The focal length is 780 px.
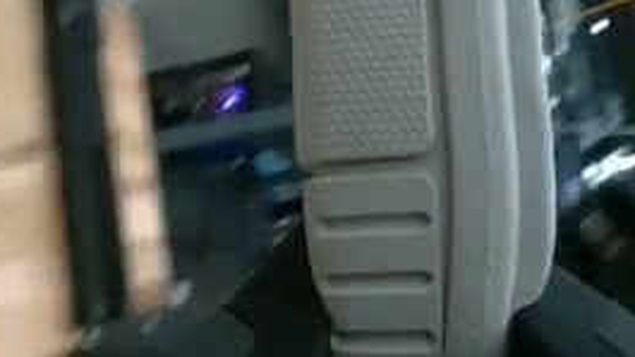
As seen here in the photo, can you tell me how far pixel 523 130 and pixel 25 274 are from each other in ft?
1.924

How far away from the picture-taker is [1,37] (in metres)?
0.367

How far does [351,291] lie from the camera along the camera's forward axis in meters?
0.078

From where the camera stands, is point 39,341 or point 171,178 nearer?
point 39,341

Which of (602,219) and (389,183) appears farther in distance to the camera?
(602,219)

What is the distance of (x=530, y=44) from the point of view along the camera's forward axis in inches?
2.89

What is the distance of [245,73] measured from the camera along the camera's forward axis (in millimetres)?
2577

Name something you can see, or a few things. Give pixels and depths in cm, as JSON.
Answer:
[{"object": "sole", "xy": [396, 154], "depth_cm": 7.5}]

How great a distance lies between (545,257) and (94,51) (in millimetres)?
709

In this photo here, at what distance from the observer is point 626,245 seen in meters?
0.403

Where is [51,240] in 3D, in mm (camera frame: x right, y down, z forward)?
(-219, 50, 645)

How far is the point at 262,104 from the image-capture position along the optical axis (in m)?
2.573

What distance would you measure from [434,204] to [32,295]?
58.7cm

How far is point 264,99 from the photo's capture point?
2.590m

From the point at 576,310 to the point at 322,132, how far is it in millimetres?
30

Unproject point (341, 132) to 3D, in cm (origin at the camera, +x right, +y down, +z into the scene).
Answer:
(0.2, -0.5, 7.5)

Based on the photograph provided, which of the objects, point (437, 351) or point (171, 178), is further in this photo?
point (171, 178)

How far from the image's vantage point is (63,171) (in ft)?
2.217
